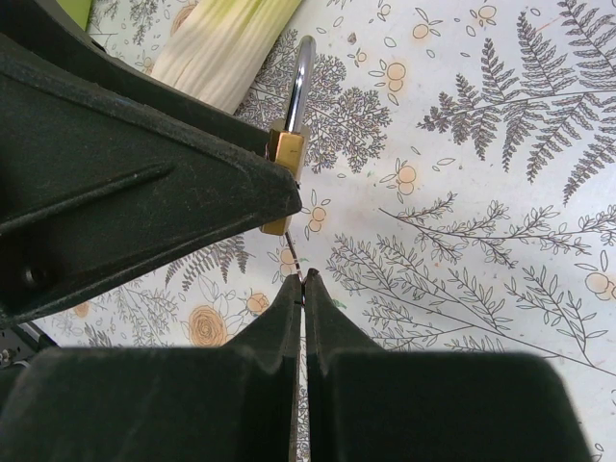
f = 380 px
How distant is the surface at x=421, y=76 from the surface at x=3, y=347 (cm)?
54.1
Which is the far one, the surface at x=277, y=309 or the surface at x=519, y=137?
surface at x=519, y=137
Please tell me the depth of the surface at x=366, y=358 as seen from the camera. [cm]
3.4
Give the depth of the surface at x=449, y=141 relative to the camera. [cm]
20.4
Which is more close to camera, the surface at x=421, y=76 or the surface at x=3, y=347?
surface at x=421, y=76
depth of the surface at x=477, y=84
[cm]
19.6
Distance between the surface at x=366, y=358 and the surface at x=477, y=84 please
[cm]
20.3
